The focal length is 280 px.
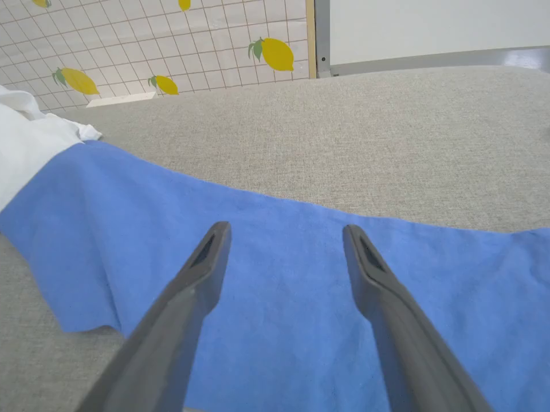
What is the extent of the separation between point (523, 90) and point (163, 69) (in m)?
0.805

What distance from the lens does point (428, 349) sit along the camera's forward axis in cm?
6.0

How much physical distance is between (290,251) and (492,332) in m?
0.102

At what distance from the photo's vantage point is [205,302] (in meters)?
0.081

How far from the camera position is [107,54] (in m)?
0.755

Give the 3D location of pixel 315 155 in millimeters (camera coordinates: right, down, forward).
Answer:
(33, -40, 221)

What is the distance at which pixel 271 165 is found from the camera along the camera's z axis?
8.66 inches

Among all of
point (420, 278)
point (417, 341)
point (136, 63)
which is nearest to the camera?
point (417, 341)

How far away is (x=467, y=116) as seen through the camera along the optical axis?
9.31 inches

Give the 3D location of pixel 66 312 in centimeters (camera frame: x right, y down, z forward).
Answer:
(-11.5, 5.9, 15.4)

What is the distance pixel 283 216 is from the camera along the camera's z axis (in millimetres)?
178

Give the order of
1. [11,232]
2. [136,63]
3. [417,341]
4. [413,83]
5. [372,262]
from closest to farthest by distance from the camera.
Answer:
[417,341] < [372,262] < [11,232] < [413,83] < [136,63]

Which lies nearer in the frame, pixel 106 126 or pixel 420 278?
pixel 420 278

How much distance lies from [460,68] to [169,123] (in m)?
0.326

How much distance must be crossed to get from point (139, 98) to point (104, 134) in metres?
0.619

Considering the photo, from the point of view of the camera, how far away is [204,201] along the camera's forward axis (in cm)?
18.9

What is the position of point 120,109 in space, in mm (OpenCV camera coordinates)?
(-183, -115, 331)

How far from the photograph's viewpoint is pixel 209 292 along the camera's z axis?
8.3 centimetres

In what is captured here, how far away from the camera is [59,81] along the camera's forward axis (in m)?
0.817

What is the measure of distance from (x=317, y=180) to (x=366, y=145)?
5.5 centimetres

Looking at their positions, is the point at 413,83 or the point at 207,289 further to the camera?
the point at 413,83

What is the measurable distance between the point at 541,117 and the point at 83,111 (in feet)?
1.579

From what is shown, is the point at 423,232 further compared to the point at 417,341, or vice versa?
the point at 423,232
